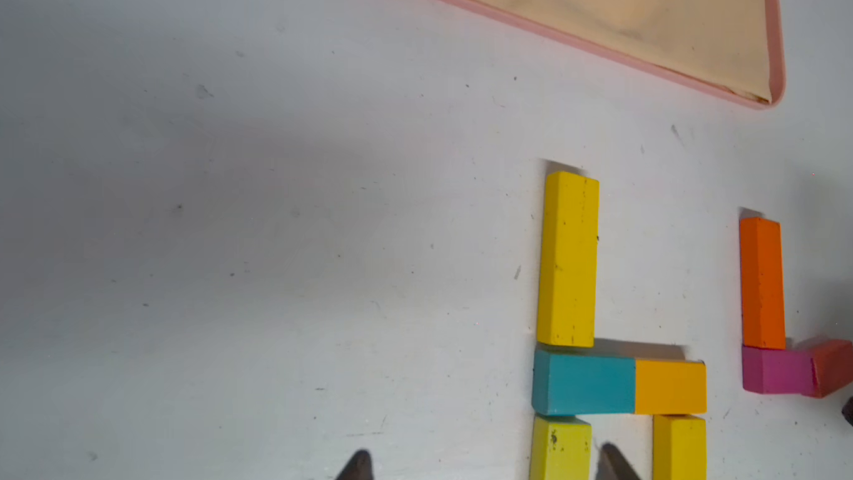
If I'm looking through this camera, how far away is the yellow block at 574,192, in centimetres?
24.1 centimetres
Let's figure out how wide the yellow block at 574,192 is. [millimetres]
32 millimetres
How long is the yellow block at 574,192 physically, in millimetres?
89 millimetres
